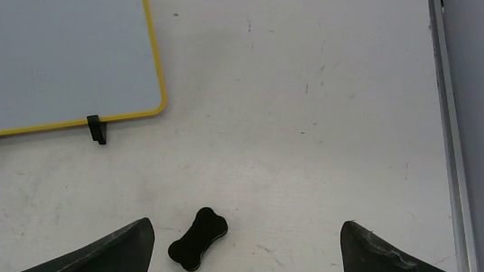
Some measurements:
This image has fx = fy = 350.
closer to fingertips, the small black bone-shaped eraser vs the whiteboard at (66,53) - the small black bone-shaped eraser
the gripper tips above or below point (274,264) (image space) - above
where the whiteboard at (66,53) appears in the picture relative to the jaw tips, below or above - above
